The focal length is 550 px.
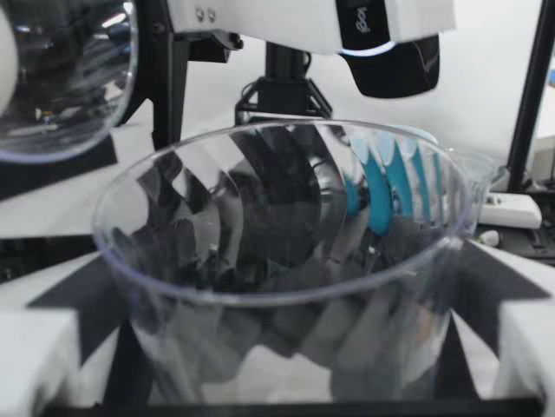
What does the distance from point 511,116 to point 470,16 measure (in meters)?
0.149

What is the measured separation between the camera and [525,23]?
0.691 metres

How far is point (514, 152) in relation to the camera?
0.720m

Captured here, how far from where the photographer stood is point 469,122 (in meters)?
0.769

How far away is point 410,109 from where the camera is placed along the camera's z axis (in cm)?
76.7

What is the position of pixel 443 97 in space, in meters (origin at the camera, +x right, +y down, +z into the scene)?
(0.202, -0.147, 0.753)

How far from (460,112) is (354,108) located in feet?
0.481

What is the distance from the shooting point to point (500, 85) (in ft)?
2.413

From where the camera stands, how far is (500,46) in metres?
0.710

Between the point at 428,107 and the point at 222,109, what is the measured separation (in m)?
0.302

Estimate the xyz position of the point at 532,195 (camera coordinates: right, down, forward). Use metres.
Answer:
(0.317, -0.013, 0.739)

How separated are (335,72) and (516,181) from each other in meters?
0.281

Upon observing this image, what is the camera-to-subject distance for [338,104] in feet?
2.532

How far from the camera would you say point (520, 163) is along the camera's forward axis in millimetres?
721

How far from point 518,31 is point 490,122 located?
0.406ft

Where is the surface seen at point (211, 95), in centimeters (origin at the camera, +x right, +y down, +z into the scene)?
(-12.3, -16.1, 81.6)

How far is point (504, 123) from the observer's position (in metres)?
0.758

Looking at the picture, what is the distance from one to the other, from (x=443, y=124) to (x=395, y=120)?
0.069 m
